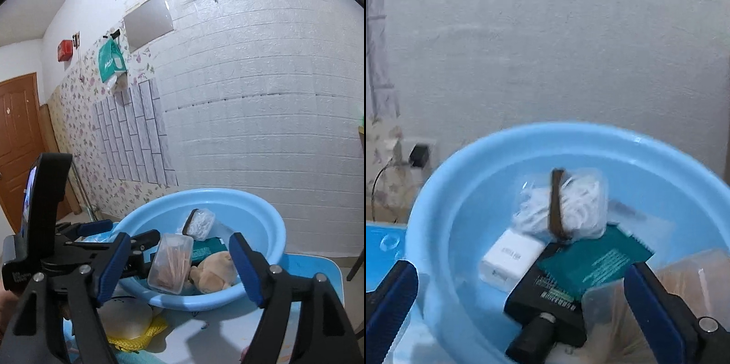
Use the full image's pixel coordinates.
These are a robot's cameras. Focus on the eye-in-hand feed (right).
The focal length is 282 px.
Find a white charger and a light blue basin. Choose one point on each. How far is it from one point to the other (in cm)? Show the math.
White charger: at (508, 258), depth ≈ 21.8 cm
Light blue basin: at (434, 200), depth ≈ 17.7 cm
Gap across the image ≈ 6.6 cm
Depth gap = 21.8 − 17.7 = 4.1 cm
Distance = √(gap across the image² + depth gap²) = √(6.6² + 4.1²) = 7.8 cm
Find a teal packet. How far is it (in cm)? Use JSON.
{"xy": [591, 264], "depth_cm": 19.9}
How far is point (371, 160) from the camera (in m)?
0.81
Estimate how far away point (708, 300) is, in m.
0.09
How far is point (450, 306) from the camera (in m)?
0.12
